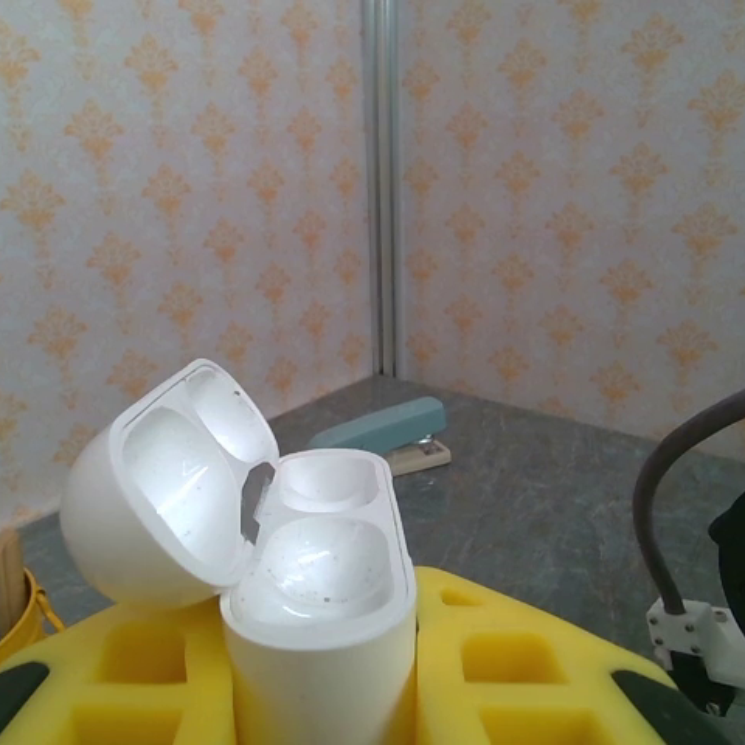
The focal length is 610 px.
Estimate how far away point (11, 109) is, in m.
0.53
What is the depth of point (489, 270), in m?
0.82
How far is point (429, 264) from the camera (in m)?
0.88
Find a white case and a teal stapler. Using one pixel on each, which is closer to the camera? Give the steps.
White case: pixel (315, 585), depth ≈ 6.8 cm
Teal stapler: pixel (398, 433), depth ≈ 60.6 cm
Depths: 6.8 < 60.6
Closer: white case
